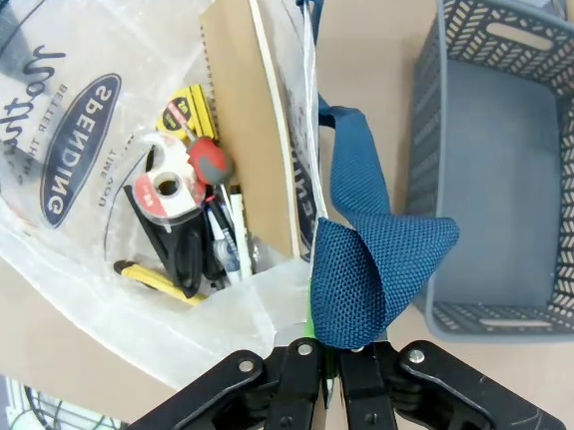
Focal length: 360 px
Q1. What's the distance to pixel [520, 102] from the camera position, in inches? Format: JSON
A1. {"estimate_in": 14.4}

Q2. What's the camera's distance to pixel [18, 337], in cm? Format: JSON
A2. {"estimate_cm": 37.7}

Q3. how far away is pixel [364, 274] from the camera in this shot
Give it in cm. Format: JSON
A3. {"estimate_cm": 11.0}

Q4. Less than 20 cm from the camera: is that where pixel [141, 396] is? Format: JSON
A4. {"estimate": false}

